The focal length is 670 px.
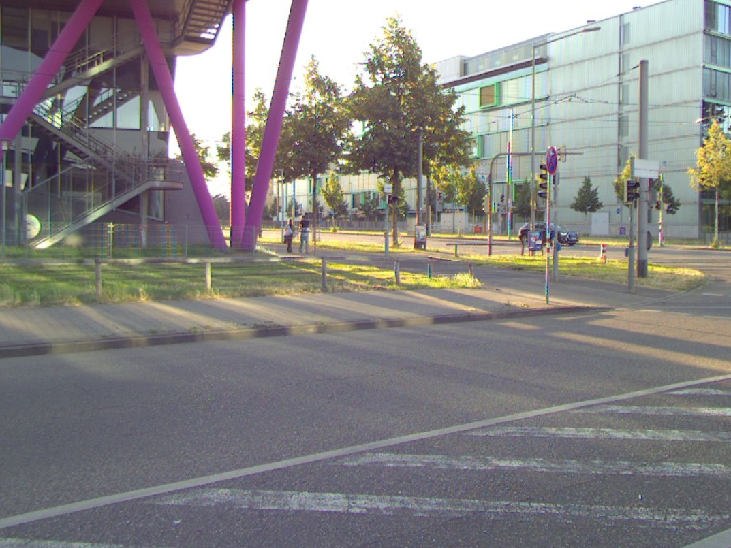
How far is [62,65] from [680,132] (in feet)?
220

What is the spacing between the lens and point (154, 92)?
115ft

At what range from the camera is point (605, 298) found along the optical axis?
51.1 feet

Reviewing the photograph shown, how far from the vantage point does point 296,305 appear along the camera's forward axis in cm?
1209

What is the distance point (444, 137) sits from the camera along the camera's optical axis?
3812 centimetres

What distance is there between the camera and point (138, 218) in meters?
32.4

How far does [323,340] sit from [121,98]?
113 ft

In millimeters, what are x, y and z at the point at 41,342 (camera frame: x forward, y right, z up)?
(8475, -4094, -818)

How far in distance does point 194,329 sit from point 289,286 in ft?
15.9

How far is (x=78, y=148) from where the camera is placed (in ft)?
105

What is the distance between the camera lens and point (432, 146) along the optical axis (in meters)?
38.0

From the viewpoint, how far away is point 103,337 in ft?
29.2

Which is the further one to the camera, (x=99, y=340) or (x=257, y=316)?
(x=257, y=316)

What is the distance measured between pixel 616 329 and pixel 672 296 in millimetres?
6231

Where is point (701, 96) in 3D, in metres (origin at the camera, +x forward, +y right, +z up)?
(73.25, 36.94, 18.83)

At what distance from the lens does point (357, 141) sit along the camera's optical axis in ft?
131

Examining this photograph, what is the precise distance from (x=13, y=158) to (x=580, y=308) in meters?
25.9

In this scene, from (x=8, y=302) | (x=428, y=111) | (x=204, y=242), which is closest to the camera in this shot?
(x=8, y=302)

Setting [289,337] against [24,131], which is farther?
[24,131]

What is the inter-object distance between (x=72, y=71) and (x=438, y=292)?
72.9 feet

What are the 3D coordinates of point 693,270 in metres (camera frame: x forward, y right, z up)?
(21.27, 10.32, 0.12)

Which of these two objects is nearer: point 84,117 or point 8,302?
point 8,302

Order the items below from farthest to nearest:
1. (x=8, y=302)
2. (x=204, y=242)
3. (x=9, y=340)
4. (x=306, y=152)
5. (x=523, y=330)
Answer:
(x=306, y=152), (x=204, y=242), (x=8, y=302), (x=523, y=330), (x=9, y=340)
